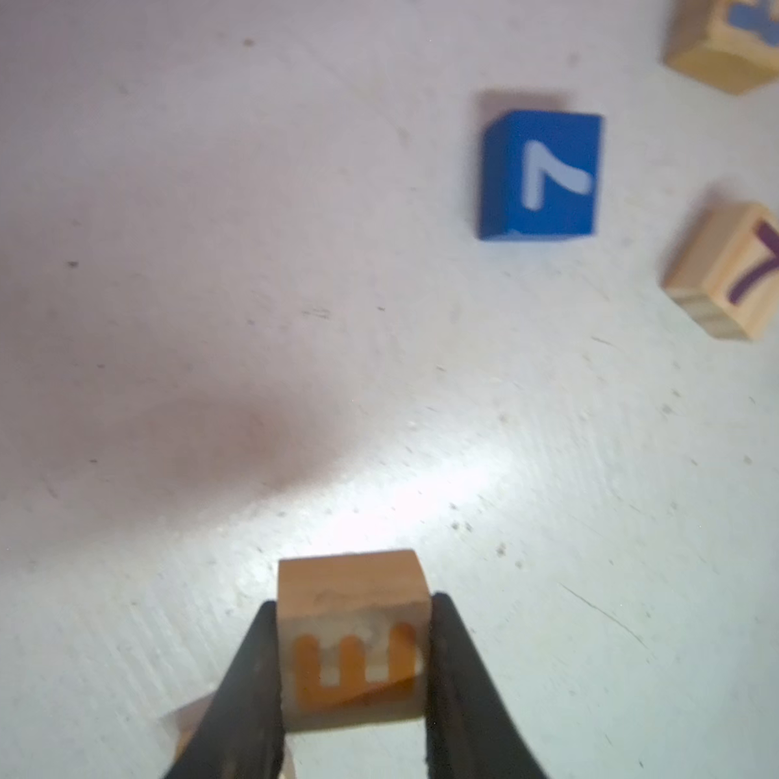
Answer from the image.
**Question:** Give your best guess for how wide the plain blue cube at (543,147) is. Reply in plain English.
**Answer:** To fit around the plain blue cube at (543,147), the fingers should spread 3.1 centimetres.

